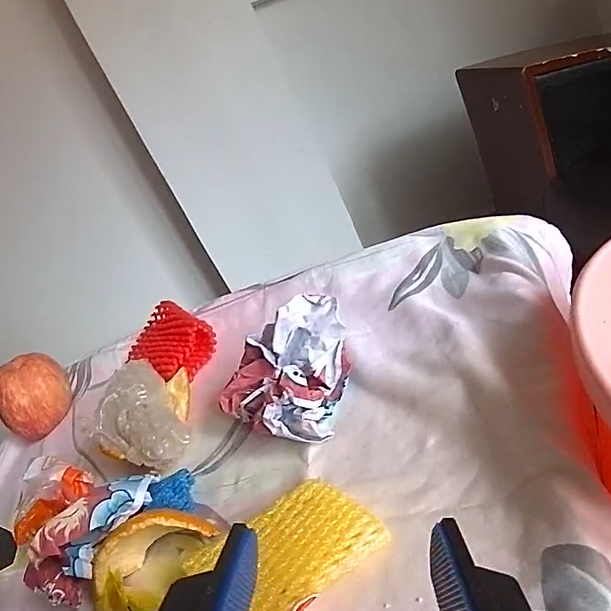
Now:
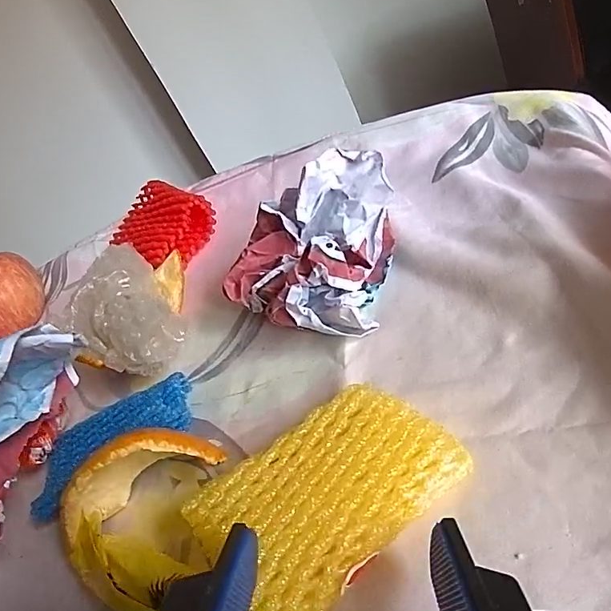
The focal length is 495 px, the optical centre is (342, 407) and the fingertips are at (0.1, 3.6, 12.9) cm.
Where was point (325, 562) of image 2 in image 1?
[278, 599]
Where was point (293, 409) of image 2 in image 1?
[270, 496]
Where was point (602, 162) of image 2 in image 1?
[526, 283]
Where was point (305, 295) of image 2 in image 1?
[279, 411]
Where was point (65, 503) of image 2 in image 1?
[95, 561]
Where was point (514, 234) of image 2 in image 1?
[441, 356]
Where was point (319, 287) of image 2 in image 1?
[288, 405]
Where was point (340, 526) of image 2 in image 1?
[290, 575]
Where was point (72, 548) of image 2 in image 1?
[99, 596]
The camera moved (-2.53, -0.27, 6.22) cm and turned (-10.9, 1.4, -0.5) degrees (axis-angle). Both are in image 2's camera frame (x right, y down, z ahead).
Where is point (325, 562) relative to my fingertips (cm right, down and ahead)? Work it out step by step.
In image 1: (278, 599)
Lens distortion: too large to triangulate
Estimated depth ≈ 12.7 cm
Right of the camera = (x - centre x) · depth / focal length = (325 - 342) · 12.7 / 495 = -0.4 cm
Down from the camera = (y - centre y) · depth / focal length = (562 - 407) · 12.7 / 495 = 4.0 cm
From the fingertips = (right, down, depth) - fingertips = (-0.4, 4.0, 12.7) - (0.1, 3.6, 12.9) = (-0.5, 0.4, -0.2) cm
Would closing now pinch that exact spot? yes
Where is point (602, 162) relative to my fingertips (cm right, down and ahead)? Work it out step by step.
In image 1: (526, 283)
Lens distortion: too large to triangulate
Estimated depth ≈ 20.1 cm
Right of the camera ≈ 13.1 cm
Down from the camera ≈ -12.3 cm
From the fingertips = (right, down, depth) - fingertips = (13.1, -12.3, 20.1) - (0.1, 3.6, 12.9) = (13.0, -15.9, 7.2) cm
Would closing now pinch that exact spot? no
